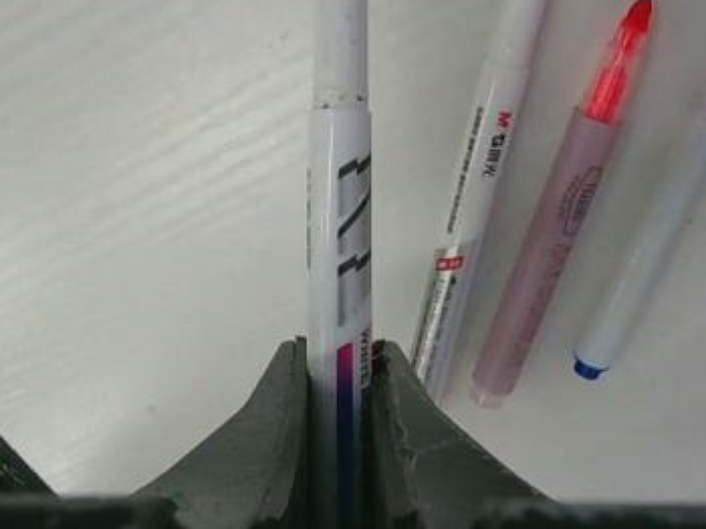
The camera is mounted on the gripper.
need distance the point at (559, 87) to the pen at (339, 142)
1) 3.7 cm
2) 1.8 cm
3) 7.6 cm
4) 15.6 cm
3) 7.6 cm
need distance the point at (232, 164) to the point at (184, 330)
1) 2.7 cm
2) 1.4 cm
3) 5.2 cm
3) 5.2 cm
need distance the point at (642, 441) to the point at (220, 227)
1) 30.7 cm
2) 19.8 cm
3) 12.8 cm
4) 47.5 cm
3) 12.8 cm
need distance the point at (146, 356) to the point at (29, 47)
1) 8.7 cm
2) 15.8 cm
1) 8.7 cm
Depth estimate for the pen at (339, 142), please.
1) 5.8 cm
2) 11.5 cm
2) 11.5 cm
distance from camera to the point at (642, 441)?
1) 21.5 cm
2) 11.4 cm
1) 21.5 cm
